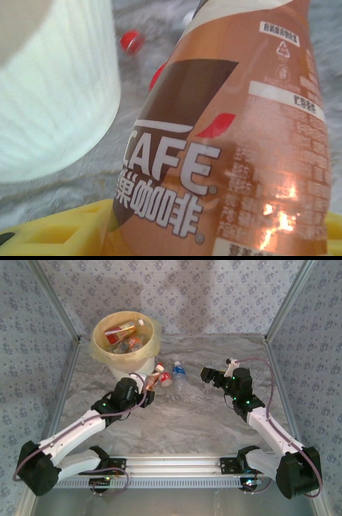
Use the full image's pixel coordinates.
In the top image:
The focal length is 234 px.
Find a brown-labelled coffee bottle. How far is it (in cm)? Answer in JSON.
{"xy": [241, 135], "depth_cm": 5.0}
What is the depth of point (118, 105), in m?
0.30
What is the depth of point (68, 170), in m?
0.26
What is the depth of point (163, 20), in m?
0.38
